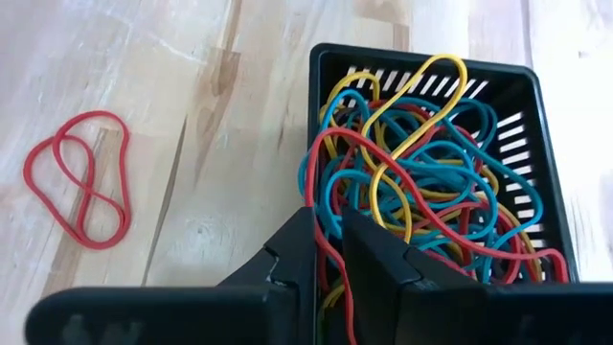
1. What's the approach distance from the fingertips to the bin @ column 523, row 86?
Still 0.063 m.
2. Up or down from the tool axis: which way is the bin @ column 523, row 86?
You'd move up.
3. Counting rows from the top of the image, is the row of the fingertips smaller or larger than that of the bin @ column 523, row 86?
The row number is larger for the fingertips.
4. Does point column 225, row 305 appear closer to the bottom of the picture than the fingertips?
Yes.
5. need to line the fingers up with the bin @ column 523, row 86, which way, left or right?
The bin @ column 523, row 86? right.
